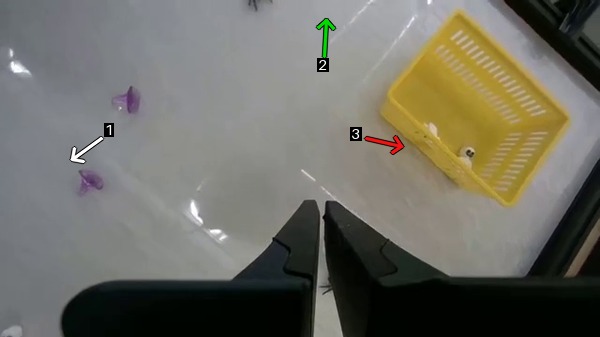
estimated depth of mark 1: 0.269 meters.
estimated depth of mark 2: 0.313 meters.
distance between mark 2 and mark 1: 0.275 meters.
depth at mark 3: 0.317 meters.
